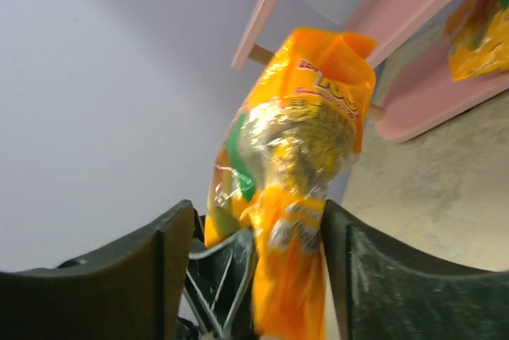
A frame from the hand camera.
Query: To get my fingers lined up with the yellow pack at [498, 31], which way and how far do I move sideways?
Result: 28.4cm to the right
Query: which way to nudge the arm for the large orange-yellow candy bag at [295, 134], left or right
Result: Right
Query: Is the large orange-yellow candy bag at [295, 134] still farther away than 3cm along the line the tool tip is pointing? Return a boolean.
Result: False
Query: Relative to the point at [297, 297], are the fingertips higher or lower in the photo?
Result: Higher
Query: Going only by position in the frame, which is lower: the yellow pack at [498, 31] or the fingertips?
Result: The fingertips
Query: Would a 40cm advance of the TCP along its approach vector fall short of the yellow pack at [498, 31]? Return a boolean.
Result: False
